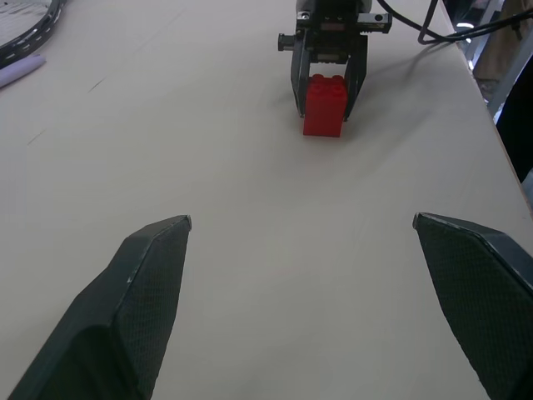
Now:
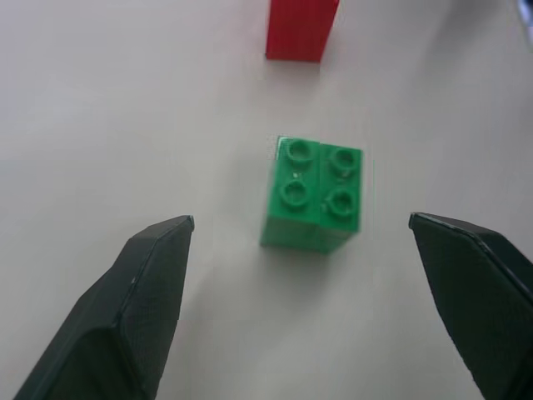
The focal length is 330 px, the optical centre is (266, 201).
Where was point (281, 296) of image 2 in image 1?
[311, 260]
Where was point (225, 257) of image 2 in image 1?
[275, 235]
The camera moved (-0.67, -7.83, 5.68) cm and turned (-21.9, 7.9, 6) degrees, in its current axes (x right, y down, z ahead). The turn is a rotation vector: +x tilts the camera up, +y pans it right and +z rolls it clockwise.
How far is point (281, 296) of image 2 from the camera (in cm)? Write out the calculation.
Match in image 1: (311, 260)
Lens distortion: small
Without the rotation = (311, 260) rotated by (21.9, -7.9, -6) degrees = (264, 130)
Shift in y = 130 - 296 = -166 px
Pixels from centre = 130 - 201 = -71 px
Depth = (focal length * move down - pixels from centre * move ahead) / shift = (330 * (-7.83) - (-71) * 5.68) / (-166) = (-2583.9 - (-403.28)) / (-166) = -2180.62 / (-166) = 13.1 cm
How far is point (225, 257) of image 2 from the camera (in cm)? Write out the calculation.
Match in image 1: (275, 235)
Lens distortion: small
Without the rotation = (275, 235) rotated by (21.9, -7.9, -6) degrees = (225, 107)
Shift in y = 107 - 257 = -150 px
Pixels from centre = 107 - 201 = -94 px
Depth = (focal length * move down - pixels from centre * move ahead) / shift = (330 * (-7.83) - (-94) * 5.68) / (-150) = (-2583.9 - (-533.92)) / (-150) = -2049.98 / (-150) = 13.7 cm
